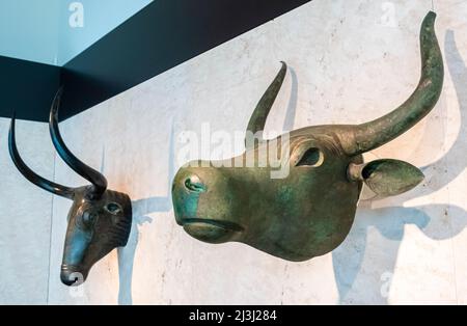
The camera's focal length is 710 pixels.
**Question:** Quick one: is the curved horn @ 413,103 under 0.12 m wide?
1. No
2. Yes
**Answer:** 2

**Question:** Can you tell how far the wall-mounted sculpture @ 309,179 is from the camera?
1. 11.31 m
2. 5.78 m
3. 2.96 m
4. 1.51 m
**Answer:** 4

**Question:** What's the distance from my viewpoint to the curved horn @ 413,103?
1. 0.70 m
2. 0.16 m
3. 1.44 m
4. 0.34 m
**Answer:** 3

